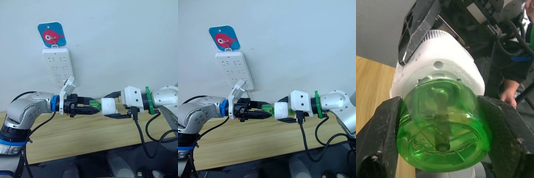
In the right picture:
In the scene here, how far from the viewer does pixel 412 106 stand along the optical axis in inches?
3.26

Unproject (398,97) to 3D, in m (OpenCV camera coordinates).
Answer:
(-0.024, 0.004, 0.089)

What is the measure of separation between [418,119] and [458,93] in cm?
2.4

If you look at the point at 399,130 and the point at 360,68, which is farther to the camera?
the point at 360,68

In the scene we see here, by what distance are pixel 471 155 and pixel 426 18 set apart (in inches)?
3.28

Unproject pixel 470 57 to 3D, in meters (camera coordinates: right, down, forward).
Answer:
(0.016, -0.020, 0.113)

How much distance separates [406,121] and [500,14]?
11.9 centimetres

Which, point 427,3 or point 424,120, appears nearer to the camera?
point 424,120

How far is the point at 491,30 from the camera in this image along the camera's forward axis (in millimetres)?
153

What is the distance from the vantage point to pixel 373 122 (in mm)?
68

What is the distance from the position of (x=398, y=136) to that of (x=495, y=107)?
0.148 ft

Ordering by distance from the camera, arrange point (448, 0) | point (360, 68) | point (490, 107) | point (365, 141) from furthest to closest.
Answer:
point (360, 68)
point (448, 0)
point (490, 107)
point (365, 141)

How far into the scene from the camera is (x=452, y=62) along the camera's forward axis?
0.098m

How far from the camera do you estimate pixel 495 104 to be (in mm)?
84

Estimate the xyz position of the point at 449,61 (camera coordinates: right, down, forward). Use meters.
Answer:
(0.002, -0.015, 0.097)

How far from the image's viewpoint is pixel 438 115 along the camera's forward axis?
7.4 cm

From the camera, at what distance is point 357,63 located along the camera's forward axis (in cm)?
45.3

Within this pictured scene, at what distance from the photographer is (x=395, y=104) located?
0.083 metres

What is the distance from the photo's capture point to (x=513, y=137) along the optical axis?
0.064 metres

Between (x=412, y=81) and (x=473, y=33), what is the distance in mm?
79

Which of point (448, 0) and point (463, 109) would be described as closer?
point (463, 109)

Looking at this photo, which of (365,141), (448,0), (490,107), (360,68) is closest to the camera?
(365,141)
